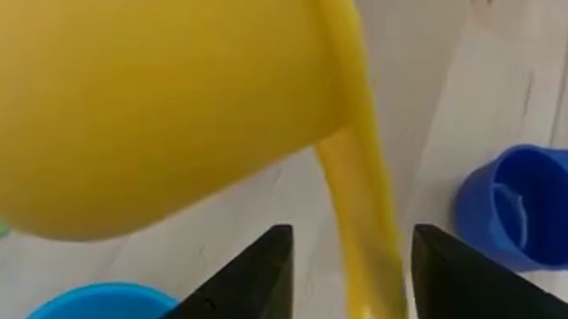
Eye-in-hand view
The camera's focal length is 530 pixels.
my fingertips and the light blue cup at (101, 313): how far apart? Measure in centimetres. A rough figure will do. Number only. 16
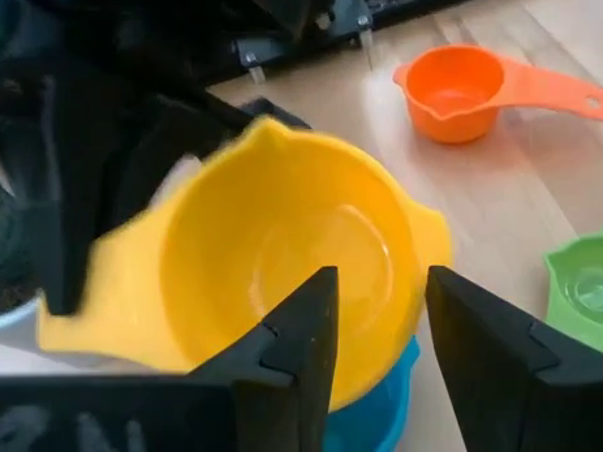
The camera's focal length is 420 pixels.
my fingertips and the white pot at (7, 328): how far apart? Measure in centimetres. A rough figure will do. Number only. 22
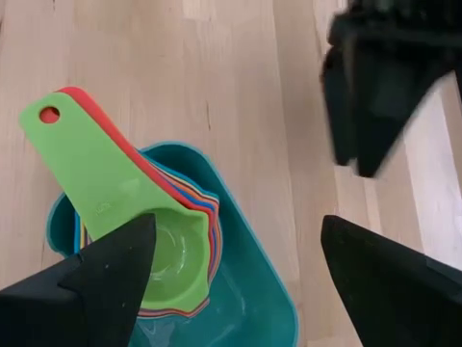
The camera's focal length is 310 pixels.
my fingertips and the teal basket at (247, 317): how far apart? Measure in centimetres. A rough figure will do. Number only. 15
